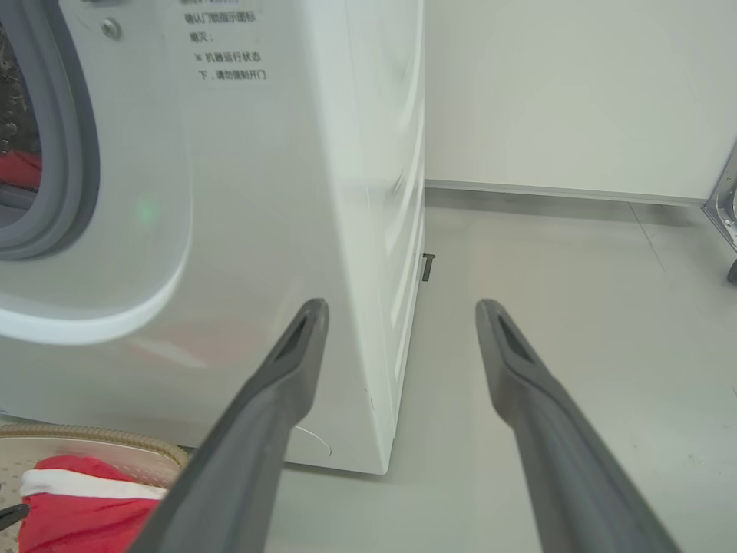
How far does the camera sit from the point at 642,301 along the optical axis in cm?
58.5

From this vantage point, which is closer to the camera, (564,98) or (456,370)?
(456,370)

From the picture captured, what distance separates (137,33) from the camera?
6.21 inches

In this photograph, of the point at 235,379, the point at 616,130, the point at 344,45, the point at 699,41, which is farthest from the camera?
the point at 616,130

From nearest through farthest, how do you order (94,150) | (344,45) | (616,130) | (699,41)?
(344,45), (94,150), (699,41), (616,130)

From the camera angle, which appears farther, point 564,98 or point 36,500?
point 564,98

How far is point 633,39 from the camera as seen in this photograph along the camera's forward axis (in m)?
0.532

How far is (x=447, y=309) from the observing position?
59.9cm

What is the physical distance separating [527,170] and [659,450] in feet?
1.654

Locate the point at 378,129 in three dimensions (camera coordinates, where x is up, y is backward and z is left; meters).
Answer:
(0.096, -0.245, -0.006)

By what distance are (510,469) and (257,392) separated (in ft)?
1.415

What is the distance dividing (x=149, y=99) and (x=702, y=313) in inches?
29.32

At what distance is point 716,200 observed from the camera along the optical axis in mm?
654

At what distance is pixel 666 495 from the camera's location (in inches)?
14.98

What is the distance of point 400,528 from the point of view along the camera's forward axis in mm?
381

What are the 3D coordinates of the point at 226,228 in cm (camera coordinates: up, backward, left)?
(2.5, -19.9, 7.3)

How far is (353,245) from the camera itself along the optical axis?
0.682ft

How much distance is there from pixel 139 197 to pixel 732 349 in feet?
2.392

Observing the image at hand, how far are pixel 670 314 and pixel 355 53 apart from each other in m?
0.635

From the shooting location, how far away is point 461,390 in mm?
492

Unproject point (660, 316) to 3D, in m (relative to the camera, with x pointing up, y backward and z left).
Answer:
(-0.062, -0.562, -0.454)

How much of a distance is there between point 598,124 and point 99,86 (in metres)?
0.708

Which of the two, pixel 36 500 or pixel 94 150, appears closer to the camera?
pixel 94 150
